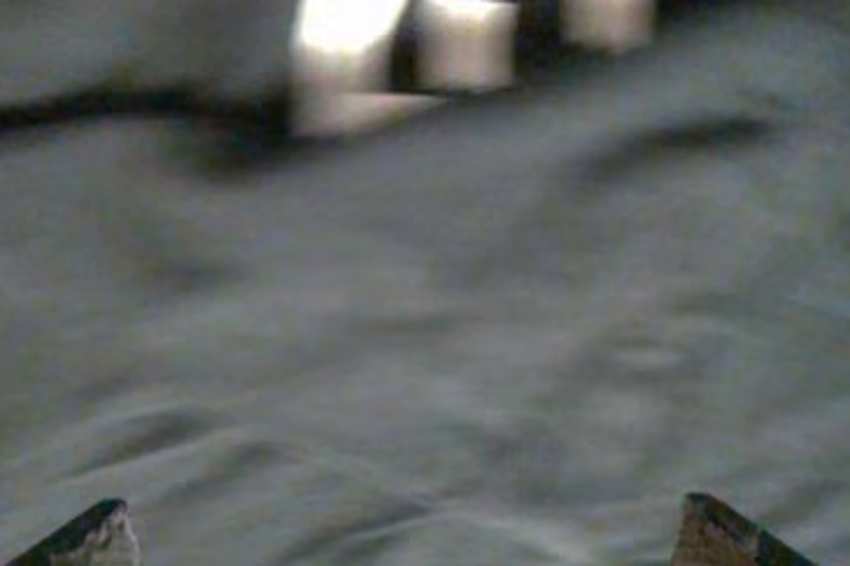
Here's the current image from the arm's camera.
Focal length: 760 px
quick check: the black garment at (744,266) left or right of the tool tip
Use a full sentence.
Relative to the end effector, the black garment falls on the right.
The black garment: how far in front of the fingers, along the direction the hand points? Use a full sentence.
The axial distance from the jaws to the black garment is 13.1 centimetres.
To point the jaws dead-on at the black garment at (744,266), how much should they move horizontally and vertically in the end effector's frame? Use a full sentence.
The alignment correction needed for the black garment at (744,266) in the gripper's frame is 9.8 centimetres to the right and 2.5 centimetres down.
